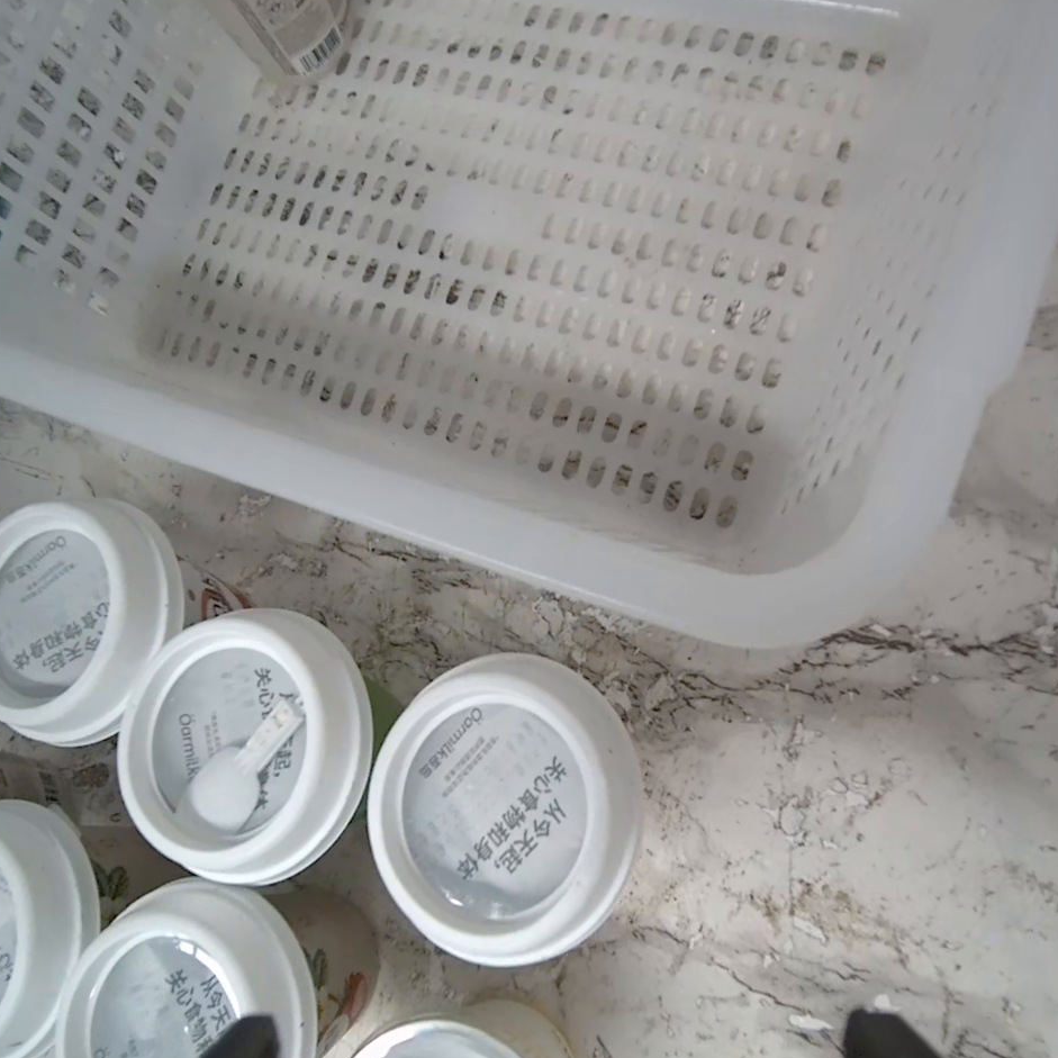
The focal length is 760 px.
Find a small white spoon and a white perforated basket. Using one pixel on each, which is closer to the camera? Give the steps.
Small white spoon: at (229, 779), depth ≈ 21.0 cm
White perforated basket: at (589, 297), depth ≈ 27.6 cm
Depths: 21.0 < 27.6
Closer: small white spoon
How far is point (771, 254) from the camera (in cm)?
26.2
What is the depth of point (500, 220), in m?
0.289
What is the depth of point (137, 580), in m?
0.218
